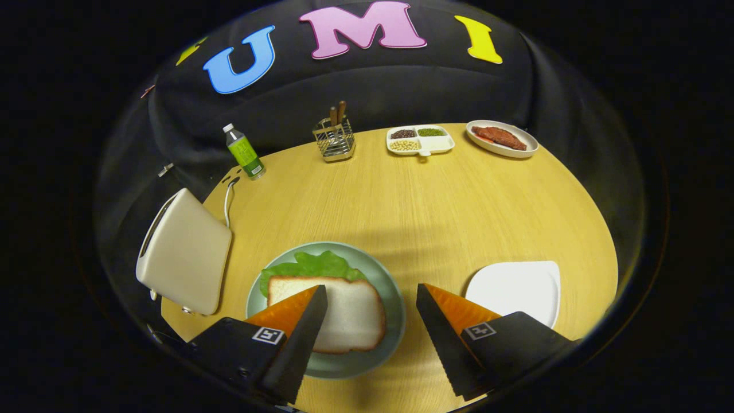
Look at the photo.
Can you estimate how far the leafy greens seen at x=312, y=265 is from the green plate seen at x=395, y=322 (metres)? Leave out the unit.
0.122
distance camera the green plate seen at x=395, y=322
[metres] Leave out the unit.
0.154
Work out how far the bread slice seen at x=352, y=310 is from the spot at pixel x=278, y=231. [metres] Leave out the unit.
0.224
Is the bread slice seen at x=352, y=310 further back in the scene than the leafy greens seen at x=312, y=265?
nope
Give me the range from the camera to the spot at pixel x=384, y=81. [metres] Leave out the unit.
0.447
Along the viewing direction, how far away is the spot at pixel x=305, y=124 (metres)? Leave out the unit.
0.566
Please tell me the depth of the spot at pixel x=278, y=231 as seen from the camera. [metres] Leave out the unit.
0.312
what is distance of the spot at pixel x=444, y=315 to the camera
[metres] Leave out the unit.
0.092
